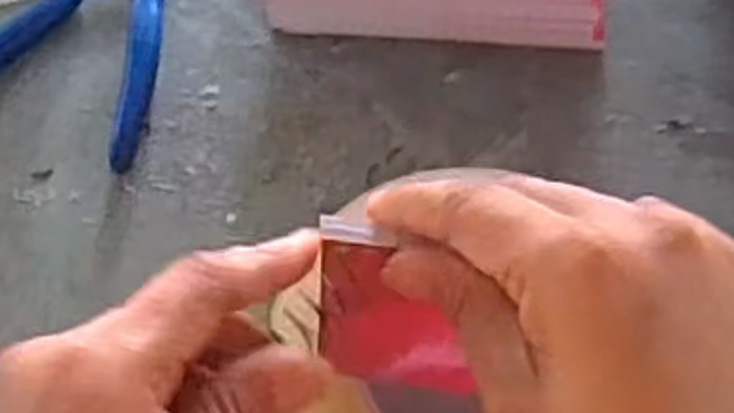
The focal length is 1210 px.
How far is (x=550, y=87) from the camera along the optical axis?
1.596ft

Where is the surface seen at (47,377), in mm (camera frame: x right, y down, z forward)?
(-69, 37, 258)

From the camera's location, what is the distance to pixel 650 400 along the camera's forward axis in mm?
255

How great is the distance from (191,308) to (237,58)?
23.1 centimetres

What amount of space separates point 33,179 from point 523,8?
0.673 feet

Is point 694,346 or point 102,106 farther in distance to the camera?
point 102,106

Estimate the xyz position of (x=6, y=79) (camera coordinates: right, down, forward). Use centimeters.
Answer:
(-14.6, -5.1, 48.1)

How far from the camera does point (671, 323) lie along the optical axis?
10.09 inches

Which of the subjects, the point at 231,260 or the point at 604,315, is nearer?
the point at 604,315

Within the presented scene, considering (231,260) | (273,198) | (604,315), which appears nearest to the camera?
(604,315)

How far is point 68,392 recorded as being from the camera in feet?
0.842

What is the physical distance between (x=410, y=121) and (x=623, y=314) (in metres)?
0.231

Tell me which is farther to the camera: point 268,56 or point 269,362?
point 268,56

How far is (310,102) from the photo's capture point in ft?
1.582

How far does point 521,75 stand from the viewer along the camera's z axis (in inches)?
19.29

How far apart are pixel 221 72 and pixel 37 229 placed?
0.325 ft

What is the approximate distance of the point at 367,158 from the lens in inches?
18.41

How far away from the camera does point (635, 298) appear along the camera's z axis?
0.835ft

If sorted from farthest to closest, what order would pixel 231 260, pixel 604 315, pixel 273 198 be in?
1. pixel 273 198
2. pixel 231 260
3. pixel 604 315

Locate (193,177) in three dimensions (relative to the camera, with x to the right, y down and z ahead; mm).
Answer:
(-67, -11, 462)

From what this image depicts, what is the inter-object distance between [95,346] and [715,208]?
0.275m

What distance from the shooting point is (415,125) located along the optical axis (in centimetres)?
47.5

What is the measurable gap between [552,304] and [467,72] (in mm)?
244
